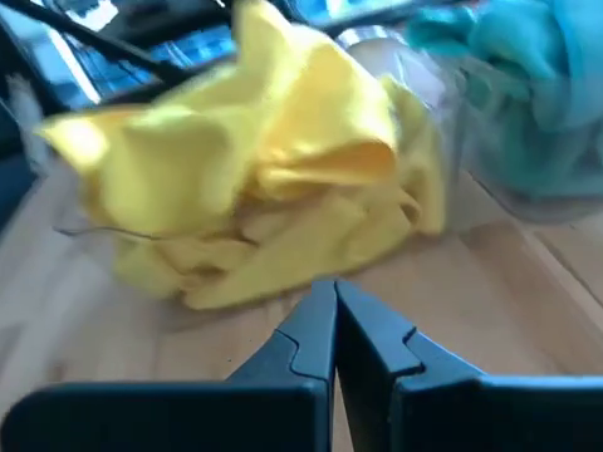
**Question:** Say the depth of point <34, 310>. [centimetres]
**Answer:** 35.1 centimetres.

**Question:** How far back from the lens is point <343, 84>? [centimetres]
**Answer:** 23.6 centimetres.

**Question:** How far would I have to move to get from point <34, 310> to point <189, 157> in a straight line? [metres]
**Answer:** 0.234 metres.

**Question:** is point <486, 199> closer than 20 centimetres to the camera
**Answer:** No.

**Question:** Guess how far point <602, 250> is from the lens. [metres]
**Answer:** 0.247 metres.

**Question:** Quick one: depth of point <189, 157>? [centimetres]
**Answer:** 23.4 centimetres.

